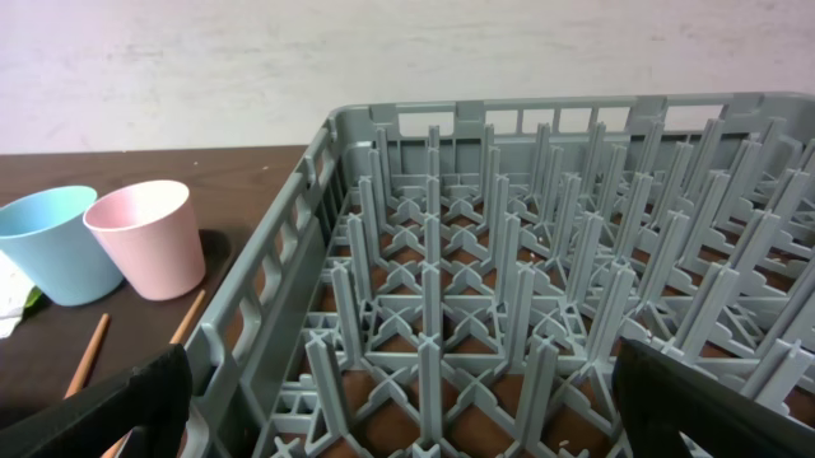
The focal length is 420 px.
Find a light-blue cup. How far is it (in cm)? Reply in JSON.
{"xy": [49, 243], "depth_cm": 30.7}
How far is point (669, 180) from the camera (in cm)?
36.6
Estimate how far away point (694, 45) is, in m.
0.52
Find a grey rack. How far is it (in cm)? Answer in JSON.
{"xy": [532, 228], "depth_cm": 38.4}
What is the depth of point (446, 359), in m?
0.28
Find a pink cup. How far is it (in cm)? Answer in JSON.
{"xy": [157, 256], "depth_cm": 32.1}
